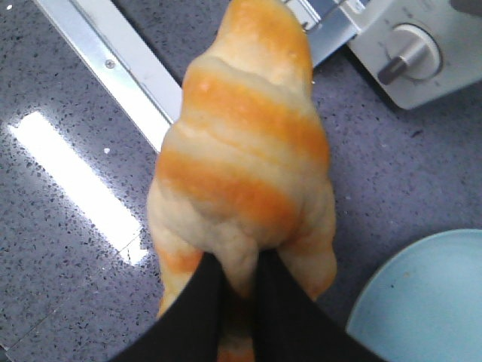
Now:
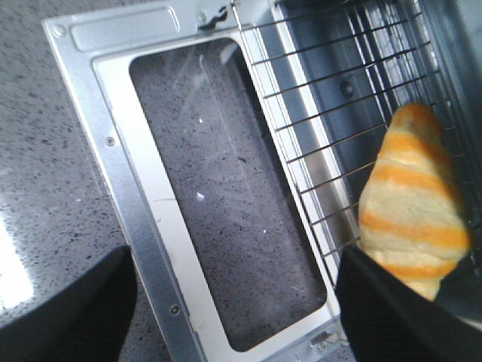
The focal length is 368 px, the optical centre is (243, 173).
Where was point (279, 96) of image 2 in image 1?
out of view
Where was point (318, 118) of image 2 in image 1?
out of view
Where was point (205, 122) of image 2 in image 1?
out of view
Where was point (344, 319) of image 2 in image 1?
on the gripper
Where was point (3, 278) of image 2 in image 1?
out of view
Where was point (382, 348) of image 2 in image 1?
on the gripper
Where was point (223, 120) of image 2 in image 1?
out of view
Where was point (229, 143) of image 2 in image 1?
out of view
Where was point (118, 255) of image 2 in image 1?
on the gripper
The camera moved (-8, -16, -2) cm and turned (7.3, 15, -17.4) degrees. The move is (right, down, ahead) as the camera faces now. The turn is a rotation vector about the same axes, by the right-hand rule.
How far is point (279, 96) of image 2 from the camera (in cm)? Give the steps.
Match in image 1: out of view, so can't triangulate
Depth: about 29.6 cm
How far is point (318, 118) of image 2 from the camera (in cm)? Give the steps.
Match in image 1: out of view, so can't triangulate
Depth: about 31.1 cm
